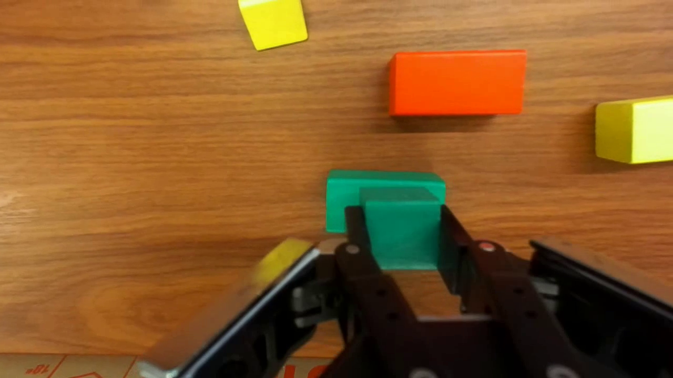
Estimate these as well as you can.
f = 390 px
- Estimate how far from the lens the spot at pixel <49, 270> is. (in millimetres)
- 246 mm.
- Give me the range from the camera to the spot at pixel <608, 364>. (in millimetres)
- 103 mm.
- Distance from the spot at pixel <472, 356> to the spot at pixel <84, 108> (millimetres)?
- 241 mm.
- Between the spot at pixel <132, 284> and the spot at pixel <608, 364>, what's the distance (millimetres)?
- 247 mm.
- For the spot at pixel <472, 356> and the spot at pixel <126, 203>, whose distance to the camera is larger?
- The spot at pixel <126, 203>.
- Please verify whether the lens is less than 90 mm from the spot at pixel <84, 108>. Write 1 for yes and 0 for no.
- 0
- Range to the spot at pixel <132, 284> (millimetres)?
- 245 mm.
